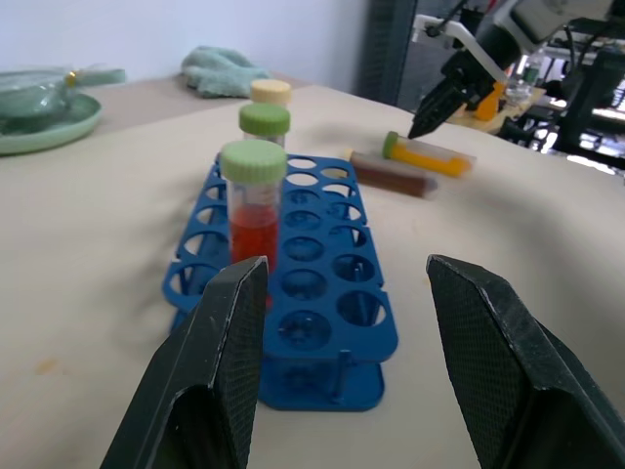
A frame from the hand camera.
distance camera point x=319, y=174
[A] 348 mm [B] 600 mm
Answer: A
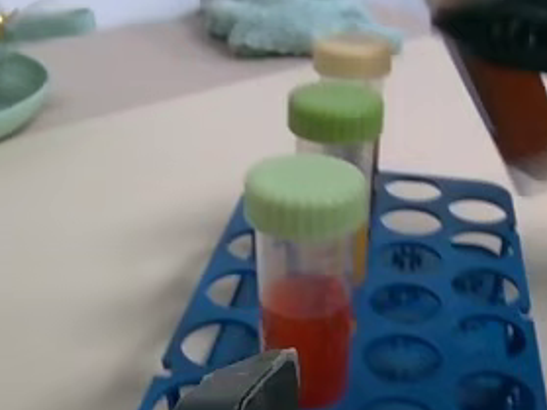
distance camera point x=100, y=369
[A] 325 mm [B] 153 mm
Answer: A
